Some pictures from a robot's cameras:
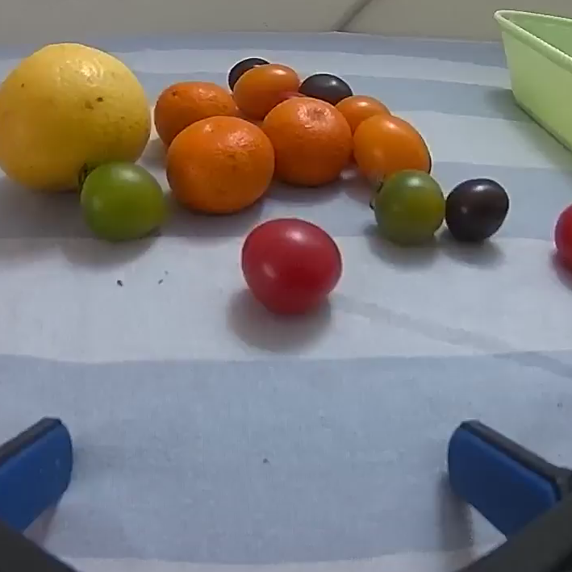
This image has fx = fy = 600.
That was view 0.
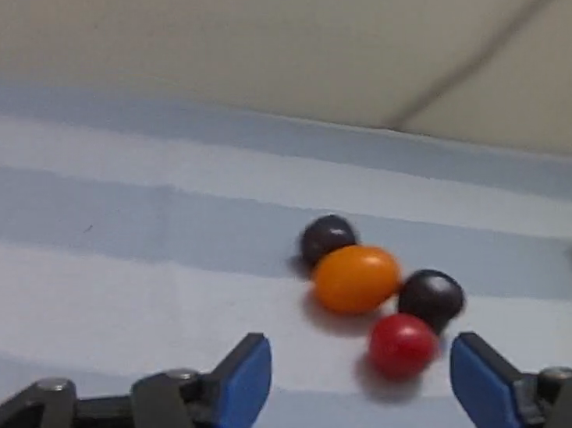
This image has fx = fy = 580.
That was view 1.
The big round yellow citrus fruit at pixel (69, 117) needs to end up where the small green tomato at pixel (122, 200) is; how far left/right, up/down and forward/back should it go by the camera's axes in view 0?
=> right: 2.2 cm, down: 3.2 cm, back: 0.1 cm
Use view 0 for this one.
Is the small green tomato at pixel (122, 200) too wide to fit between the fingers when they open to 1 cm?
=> yes
